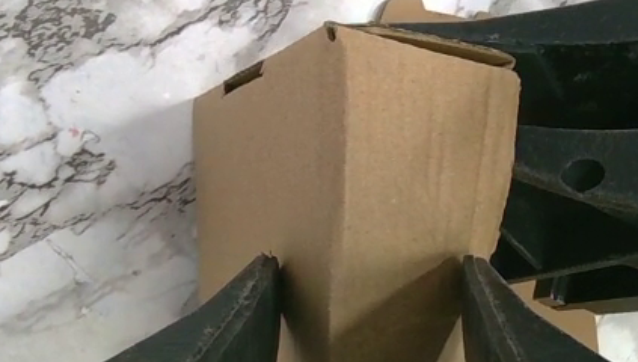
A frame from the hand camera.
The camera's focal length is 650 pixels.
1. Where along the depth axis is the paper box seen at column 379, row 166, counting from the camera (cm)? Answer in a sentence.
The camera sees the paper box seen at column 379, row 166 at a depth of 13.1 cm.
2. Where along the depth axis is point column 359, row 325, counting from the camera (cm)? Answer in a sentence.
The camera sees point column 359, row 325 at a depth of 13.0 cm.
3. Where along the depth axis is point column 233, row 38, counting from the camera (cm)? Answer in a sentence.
The camera sees point column 233, row 38 at a depth of 21.4 cm.
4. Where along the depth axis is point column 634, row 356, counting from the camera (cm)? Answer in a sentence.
The camera sees point column 634, row 356 at a depth of 34.1 cm.
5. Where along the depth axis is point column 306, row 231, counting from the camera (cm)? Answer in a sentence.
The camera sees point column 306, row 231 at a depth of 13.6 cm.
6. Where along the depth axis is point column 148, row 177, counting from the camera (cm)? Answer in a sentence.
The camera sees point column 148, row 177 at a depth of 20.5 cm.
